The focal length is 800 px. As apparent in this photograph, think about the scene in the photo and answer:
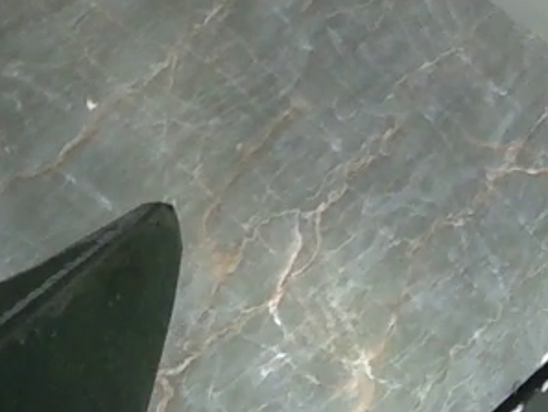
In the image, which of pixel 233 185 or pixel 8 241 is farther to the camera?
pixel 233 185

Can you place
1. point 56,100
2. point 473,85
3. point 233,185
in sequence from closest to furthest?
point 56,100 → point 233,185 → point 473,85

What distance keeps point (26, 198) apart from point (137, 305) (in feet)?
0.556

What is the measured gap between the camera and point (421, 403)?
1.176 ft

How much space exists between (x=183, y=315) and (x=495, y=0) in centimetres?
19.0

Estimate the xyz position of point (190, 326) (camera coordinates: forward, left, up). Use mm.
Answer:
(317, 29, -44)

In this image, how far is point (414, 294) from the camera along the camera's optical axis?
1.148 ft

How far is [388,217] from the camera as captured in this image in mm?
341

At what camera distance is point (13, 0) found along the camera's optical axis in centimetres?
28.1

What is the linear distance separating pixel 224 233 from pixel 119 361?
19.0 cm

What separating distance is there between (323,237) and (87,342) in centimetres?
22.1

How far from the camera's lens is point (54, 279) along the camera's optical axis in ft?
0.362

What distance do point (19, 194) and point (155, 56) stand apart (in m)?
0.066

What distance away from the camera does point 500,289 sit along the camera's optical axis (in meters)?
0.366

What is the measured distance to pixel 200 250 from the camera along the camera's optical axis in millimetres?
314

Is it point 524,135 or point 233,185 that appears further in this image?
point 524,135

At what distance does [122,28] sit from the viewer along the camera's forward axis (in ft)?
0.965

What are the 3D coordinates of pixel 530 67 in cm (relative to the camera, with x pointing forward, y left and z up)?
(35.8, -12.0, 6.5)

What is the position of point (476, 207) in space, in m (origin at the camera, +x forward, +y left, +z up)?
(0.356, -0.093, -0.001)

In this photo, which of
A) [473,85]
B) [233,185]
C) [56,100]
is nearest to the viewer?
[56,100]

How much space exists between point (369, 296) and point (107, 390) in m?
0.228

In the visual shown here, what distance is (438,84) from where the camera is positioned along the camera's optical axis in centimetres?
34.2
